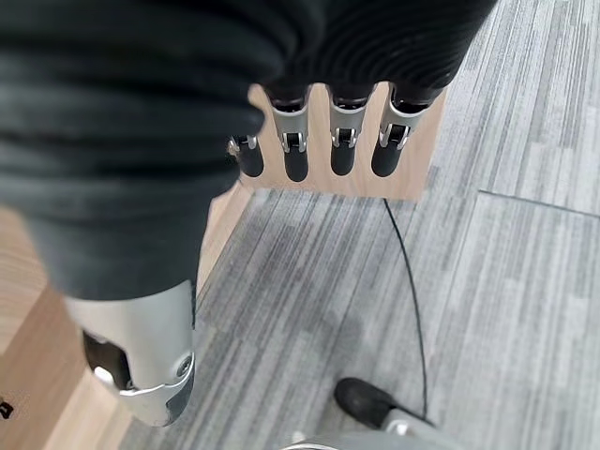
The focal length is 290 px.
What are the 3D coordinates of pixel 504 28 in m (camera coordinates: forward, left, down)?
(0.742, -0.561, -0.533)

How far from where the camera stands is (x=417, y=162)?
493 mm

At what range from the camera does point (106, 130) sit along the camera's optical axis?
0.141 feet

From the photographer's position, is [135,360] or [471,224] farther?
[471,224]

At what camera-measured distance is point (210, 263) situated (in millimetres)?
680

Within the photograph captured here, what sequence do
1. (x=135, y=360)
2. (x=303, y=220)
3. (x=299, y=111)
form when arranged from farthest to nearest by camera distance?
1. (x=303, y=220)
2. (x=299, y=111)
3. (x=135, y=360)

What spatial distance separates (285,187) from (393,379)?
43.9cm

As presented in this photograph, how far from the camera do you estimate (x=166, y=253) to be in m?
0.059

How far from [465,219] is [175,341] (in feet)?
2.158

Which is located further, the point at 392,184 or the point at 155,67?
the point at 392,184

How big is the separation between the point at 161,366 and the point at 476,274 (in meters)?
0.623

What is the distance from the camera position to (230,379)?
23.26 inches

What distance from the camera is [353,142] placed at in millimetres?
178

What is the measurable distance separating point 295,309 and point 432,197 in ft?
1.232

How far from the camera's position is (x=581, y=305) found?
500 mm

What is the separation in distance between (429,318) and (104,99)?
1.997 feet

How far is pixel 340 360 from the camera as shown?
0.557 metres

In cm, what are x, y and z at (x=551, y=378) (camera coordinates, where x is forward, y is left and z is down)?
(47.3, -43.5, 23.0)

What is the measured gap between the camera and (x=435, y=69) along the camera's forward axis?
0.237 feet

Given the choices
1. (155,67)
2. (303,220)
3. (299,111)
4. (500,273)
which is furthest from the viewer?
(303,220)

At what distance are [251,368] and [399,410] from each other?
278 mm

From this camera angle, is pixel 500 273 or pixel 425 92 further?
pixel 500 273

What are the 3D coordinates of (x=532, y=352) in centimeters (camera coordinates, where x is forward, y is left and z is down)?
(49.2, -41.7, 19.4)
